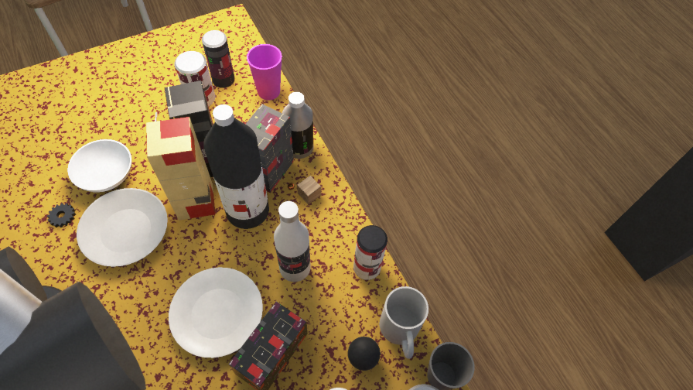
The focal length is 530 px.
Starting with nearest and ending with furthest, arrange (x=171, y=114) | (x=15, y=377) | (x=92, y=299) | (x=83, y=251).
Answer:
(x=15, y=377), (x=92, y=299), (x=171, y=114), (x=83, y=251)

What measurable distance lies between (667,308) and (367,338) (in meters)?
1.603

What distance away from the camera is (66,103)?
3.935ft

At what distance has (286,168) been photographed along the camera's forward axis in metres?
1.121

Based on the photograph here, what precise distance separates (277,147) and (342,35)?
5.843ft

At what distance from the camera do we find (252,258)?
1026 mm

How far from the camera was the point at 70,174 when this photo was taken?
1.063 metres

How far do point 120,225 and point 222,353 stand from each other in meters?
0.343

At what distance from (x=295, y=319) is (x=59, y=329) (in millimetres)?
518

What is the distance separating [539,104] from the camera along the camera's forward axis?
8.111 feet

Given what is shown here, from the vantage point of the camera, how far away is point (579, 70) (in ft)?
8.510

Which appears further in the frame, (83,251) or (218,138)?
(83,251)

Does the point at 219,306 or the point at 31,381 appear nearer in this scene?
the point at 31,381

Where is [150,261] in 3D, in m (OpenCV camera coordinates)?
(-0.377, 0.127, 1.014)

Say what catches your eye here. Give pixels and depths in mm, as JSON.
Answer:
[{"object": "plate", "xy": [215, 312], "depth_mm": 965}, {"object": "box", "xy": [272, 143], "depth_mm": 992}, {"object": "bowl", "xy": [100, 165], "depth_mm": 1114}]

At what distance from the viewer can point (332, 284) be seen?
39.57 inches

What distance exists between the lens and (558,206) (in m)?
2.192

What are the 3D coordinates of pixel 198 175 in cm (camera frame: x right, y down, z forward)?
(-26.4, -3.5, 94.0)
